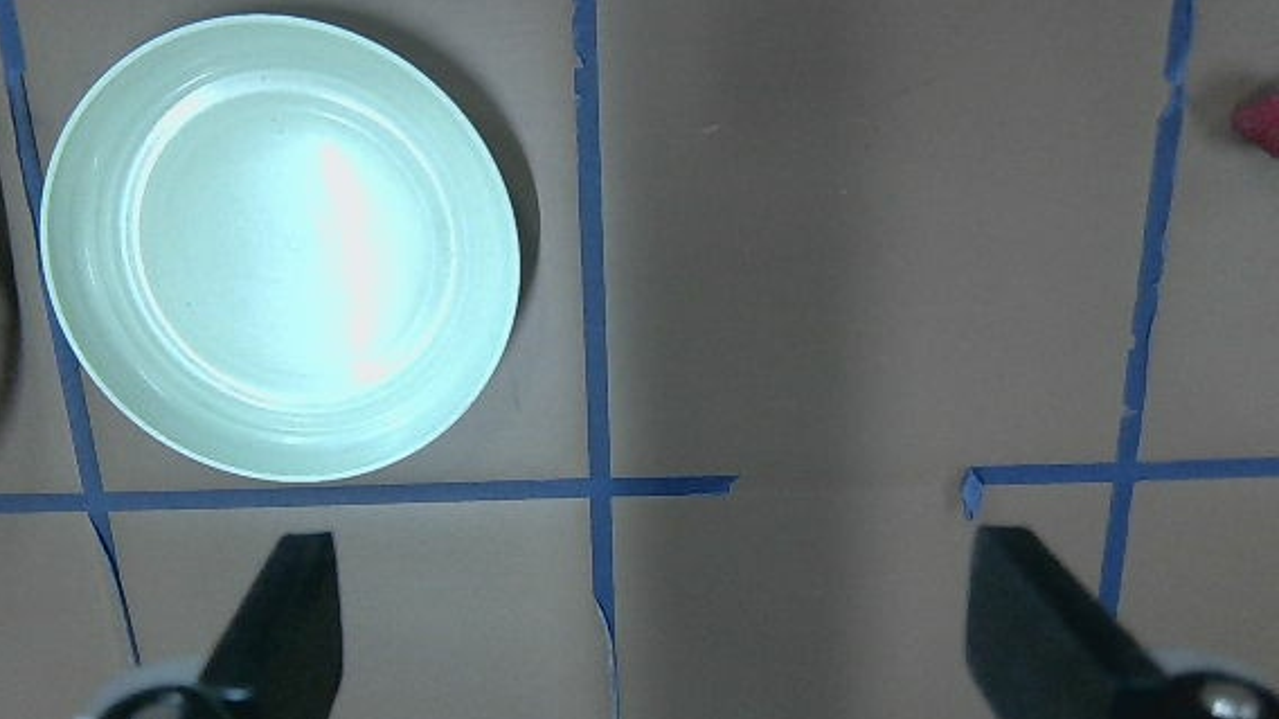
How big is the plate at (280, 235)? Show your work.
Physical span ≈ 19.8 cm
Opposite edges: (105, 74), (452, 422)
Span in the image = √((452 - 105)² + (422 - 74)²) = 491 px
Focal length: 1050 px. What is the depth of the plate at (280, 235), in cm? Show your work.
Depth = focal length · physical span / span in the image = 1050 · 19.8 / 491 = 42.3 cm
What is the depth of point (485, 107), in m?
0.438
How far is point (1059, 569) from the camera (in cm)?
13.0
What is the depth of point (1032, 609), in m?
0.125
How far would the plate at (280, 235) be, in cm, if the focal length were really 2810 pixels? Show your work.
Depth = focal length · physical span / span in the image = 2810 · 19.8 / 491 = 113.3 cm
